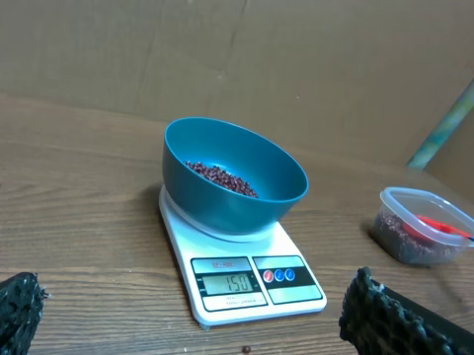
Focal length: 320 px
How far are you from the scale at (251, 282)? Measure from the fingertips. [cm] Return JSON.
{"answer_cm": 23.8}

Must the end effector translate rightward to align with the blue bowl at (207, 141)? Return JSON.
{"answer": true}

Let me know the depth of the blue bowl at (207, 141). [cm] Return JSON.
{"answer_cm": 43.1}

